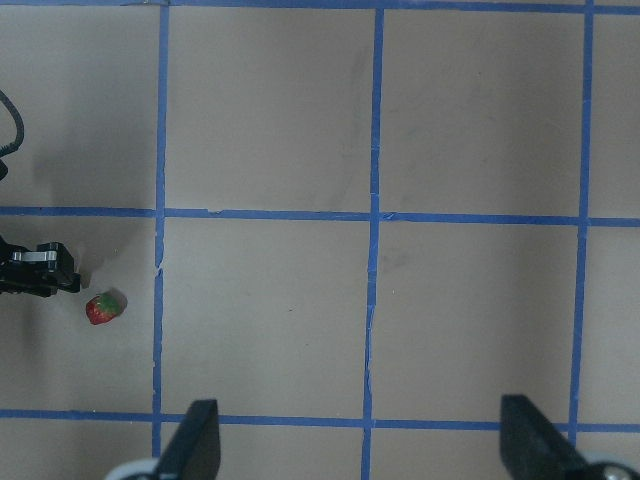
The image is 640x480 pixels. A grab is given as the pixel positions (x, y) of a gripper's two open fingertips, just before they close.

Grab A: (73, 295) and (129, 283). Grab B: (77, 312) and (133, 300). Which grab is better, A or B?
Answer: B

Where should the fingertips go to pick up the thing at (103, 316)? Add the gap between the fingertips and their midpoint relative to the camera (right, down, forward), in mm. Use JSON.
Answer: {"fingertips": [[75, 314], [135, 302]], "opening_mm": 71, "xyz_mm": [-245, 76, 527]}

